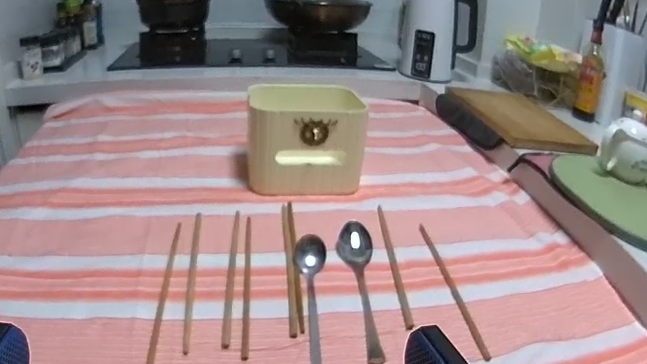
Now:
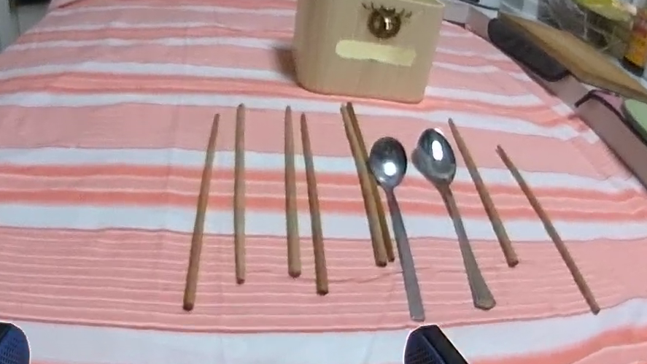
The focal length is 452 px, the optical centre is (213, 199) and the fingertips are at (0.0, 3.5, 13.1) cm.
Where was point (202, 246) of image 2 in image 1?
[160, 329]
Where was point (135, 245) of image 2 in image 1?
[113, 329]
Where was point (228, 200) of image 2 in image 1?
[182, 293]
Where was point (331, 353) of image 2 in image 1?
out of view
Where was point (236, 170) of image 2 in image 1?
[190, 269]
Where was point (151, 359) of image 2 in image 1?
out of view
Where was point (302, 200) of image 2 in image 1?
[238, 291]
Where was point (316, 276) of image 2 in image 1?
[241, 347]
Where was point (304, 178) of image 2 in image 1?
[242, 273]
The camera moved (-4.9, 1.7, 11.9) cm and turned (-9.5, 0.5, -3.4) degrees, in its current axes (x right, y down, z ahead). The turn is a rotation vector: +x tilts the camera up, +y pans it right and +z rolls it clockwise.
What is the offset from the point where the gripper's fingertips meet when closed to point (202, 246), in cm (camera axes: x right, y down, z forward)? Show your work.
Match in image 1: (160, 329)
Lens distortion: small
Corrected for the turn = (160, 329) rotated by (9.5, -0.5, 3.4) degrees = (153, 248)
Parallax in x = 153 - 202 = -49 px
Pixels from centre = 153 - 213 = -60 px
Depth = (focal length * move right - pixels from centre * move ahead) / parallax = (452 * (-4.9) - (-60) * 11.9) / (-49) = (-2214.8 - (-714)) / (-49) = -1500.8 / (-49) = 30.6 cm
Right of the camera = (x - centre x) * depth / focal length = (202 - 213) * 30.6 / 452 = -0.7 cm
Down from the camera = (y - centre y) * depth / focal length = (246 - 199) * 30.6 / 452 = 3.2 cm
Offset = (right, down, depth) - fingertips = (-0.7, 3.2, 30.6) - (0.0, 3.5, 13.1) = (-0.7, -0.3, 17.5) cm
Would closing now pinch that exact spot? no
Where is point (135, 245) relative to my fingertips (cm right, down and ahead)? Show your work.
Match in image 1: (113, 329)
Lens distortion: too large to triangulate
Depth by eye: about 29.4 cm
Right of the camera = (x - centre x) * depth / focal length = (135 - 213) * 29.4 / 452 = -5.1 cm
Down from the camera = (y - centre y) * depth / focal length = (245 - 199) * 29.4 / 452 = 3.0 cm
Offset = (right, down, depth) - fingertips = (-5.1, 3.0, 29.4) - (0.0, 3.5, 13.1) = (-5.1, -0.5, 16.3) cm
Would closing now pinch that exact spot? no
